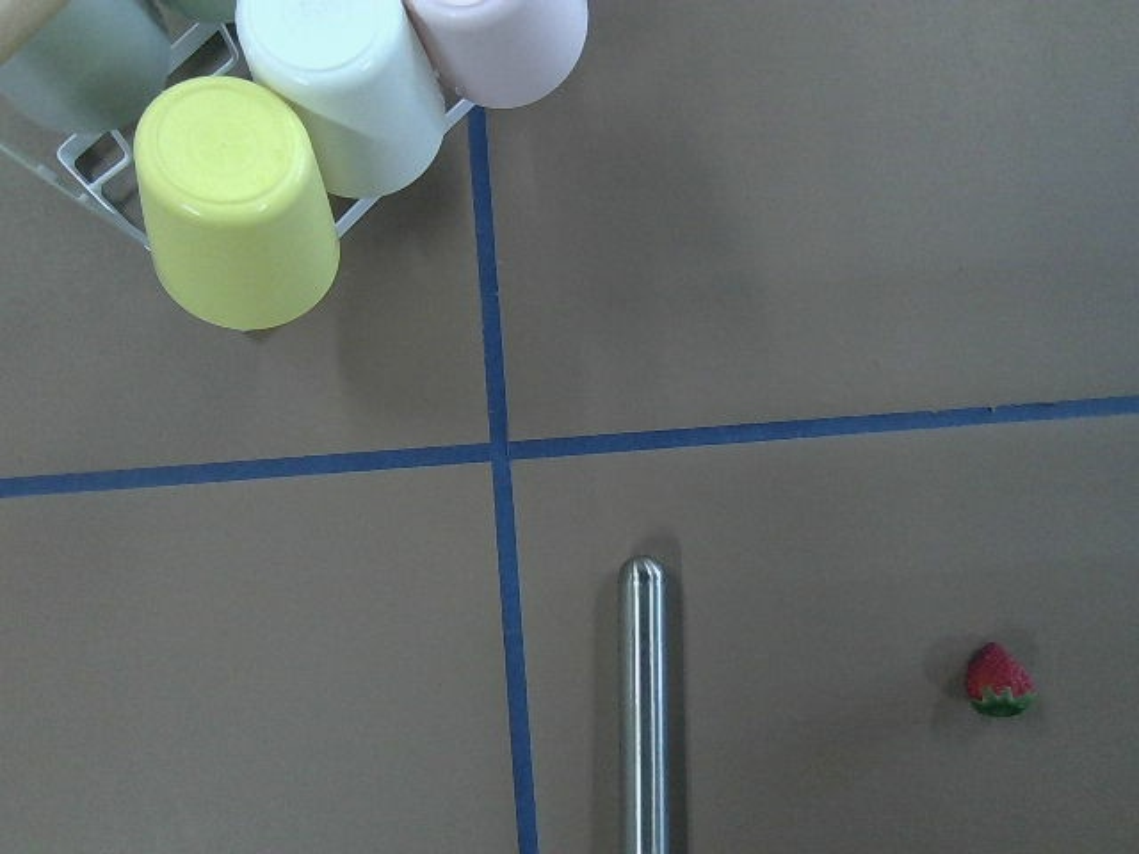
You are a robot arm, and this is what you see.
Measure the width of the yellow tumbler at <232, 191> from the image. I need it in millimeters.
64 millimeters

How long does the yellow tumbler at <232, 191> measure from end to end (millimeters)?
98 millimeters

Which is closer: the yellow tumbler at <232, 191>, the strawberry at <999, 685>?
the yellow tumbler

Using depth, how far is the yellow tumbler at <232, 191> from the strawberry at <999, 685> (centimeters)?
40.8 centimeters

